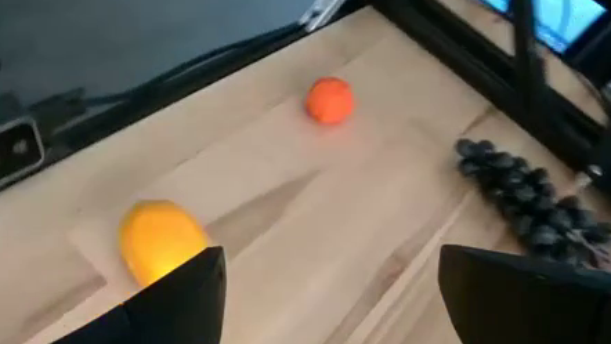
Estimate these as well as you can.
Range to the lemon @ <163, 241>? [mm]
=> 261 mm
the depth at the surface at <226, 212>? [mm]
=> 333 mm
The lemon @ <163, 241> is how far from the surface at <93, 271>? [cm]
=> 5.8 cm
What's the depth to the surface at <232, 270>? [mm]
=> 308 mm
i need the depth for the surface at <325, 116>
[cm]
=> 40.6 cm
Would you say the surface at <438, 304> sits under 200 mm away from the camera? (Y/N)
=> N
